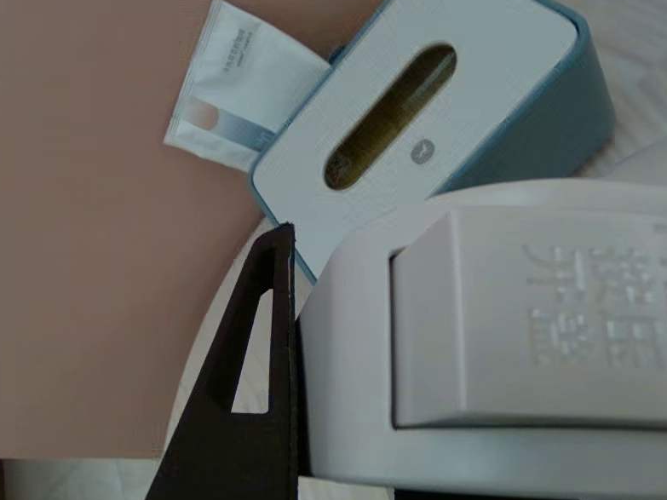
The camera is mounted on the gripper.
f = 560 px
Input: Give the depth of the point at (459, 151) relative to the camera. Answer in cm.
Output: Around 27 cm.
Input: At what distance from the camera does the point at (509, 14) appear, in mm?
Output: Around 279 mm.
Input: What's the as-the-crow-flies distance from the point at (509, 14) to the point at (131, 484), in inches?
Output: Around 70 in.
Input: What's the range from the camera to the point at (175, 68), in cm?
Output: Around 35 cm.
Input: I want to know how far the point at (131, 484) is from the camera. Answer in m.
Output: Around 1.66 m.
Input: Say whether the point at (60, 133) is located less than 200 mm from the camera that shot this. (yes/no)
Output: No.
